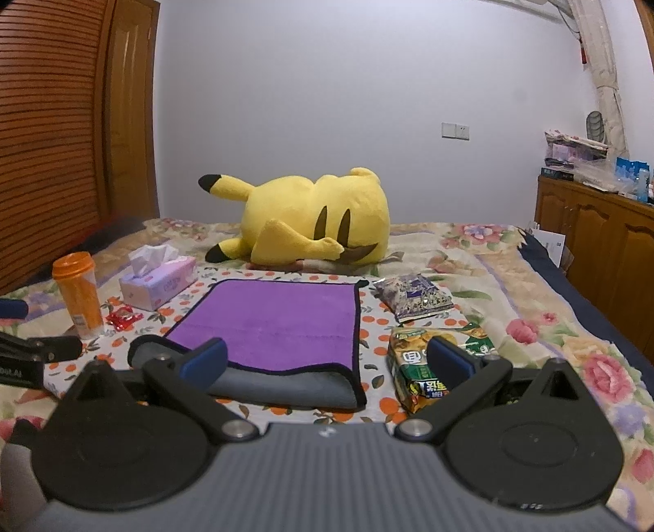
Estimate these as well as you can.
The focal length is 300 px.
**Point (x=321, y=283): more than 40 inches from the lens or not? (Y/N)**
N

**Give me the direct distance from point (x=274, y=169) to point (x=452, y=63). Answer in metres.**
1.298 metres

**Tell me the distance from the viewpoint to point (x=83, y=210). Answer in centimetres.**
79.1 centimetres

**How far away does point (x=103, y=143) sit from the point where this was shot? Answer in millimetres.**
817 millimetres

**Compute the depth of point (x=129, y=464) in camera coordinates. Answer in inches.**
1.5 inches

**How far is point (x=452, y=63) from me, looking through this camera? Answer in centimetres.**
139.9 centimetres

